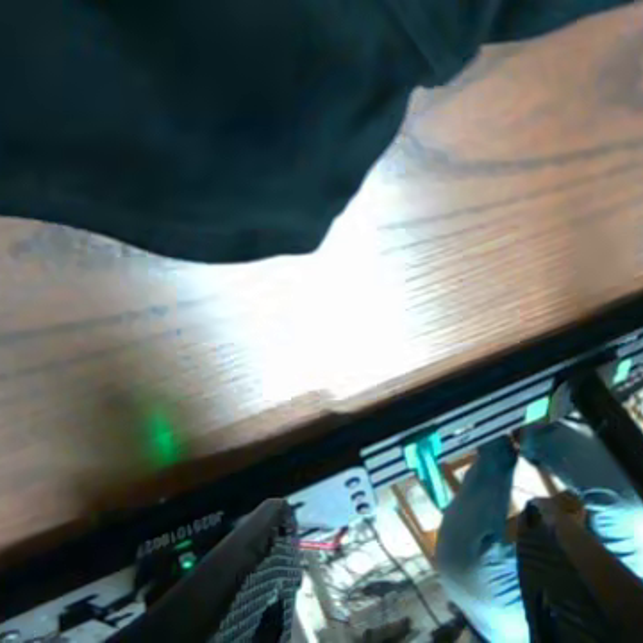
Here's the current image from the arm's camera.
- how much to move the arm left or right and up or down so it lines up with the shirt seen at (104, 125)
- left by 8.2 centimetres, up by 5.1 centimetres
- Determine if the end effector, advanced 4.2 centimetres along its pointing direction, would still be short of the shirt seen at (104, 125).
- yes
